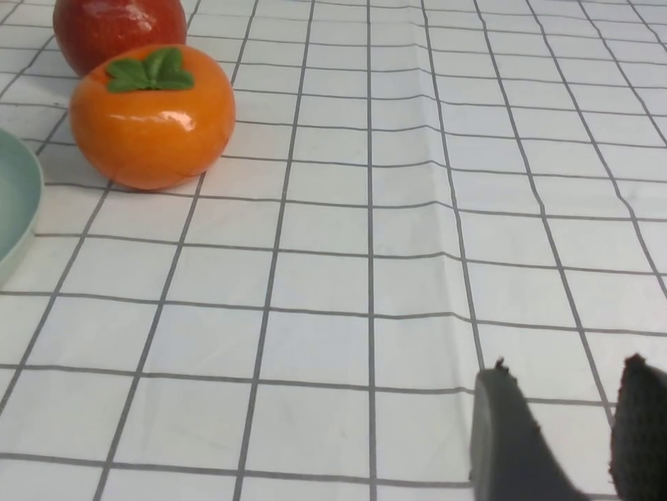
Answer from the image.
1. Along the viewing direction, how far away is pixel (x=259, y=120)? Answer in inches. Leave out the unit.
15.9
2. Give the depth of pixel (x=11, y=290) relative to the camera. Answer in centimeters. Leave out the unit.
28.4
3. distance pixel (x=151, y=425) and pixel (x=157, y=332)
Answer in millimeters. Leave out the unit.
46
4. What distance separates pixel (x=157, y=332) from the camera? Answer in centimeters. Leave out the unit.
27.0
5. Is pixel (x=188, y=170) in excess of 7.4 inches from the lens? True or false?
true
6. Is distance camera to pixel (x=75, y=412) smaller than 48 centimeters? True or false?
true
